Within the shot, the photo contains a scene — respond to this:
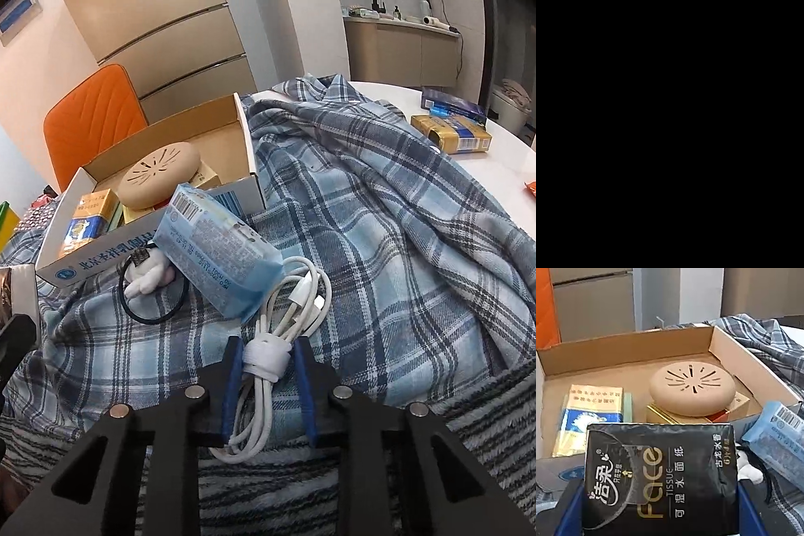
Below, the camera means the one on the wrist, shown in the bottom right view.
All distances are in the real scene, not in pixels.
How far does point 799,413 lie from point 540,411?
0.272 metres

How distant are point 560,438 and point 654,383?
0.096m

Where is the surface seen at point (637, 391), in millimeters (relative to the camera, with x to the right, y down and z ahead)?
(-36, -11, 315)

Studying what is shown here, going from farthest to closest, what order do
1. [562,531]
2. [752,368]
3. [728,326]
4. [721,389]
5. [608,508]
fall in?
[728,326], [752,368], [721,389], [608,508], [562,531]

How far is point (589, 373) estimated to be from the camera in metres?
0.342

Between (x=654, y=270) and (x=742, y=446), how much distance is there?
137.4 centimetres

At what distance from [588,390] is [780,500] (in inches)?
7.56

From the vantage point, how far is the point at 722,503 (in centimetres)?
10.8

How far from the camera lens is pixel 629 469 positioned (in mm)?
109

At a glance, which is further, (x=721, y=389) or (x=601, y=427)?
(x=721, y=389)

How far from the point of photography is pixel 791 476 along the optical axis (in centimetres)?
20.3

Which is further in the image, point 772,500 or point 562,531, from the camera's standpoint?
point 772,500

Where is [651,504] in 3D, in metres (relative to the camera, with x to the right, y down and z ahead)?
(-0.007, 0.039, 0.105)

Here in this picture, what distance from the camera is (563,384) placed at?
32.1 centimetres

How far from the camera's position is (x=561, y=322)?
3.239 ft

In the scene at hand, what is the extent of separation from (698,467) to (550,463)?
12.0cm

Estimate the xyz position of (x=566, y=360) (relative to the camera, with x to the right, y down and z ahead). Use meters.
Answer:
(-0.126, -0.051, 0.333)

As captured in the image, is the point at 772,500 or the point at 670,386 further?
the point at 670,386

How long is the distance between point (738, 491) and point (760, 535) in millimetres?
29

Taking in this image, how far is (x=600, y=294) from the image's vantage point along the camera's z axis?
1002mm

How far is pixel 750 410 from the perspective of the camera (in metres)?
0.299

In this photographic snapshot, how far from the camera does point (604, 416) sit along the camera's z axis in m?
0.240

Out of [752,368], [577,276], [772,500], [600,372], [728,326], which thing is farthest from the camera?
[577,276]
